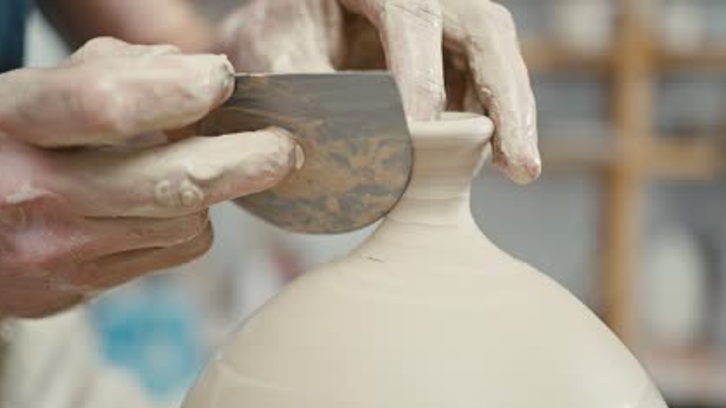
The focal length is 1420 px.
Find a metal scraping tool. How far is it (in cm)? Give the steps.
Position in the image: (329, 144)
Opposite edges: (234, 92), (403, 191)
Size in the image = √((403 − 234)² + (191 − 92)²) = 196 px
Real size ≈ 5.8 cm
Distance from the camera = focal length × real size / size in the image = 1420 × 5.8 / 196 = 42.0 cm
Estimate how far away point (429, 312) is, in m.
0.406
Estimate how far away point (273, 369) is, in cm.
41.1
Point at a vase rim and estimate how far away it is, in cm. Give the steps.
Position in the image: (455, 127)
Opposite edges: (410, 128), (493, 127)
Size in the image = √((493 − 410)² + (128 − 127)²) = 83 px
Real size ≈ 2.4 cm
Distance from the camera = focal length × real size / size in the image = 1420 × 2.4 / 83 = 41.1 cm
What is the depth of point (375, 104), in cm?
40.4
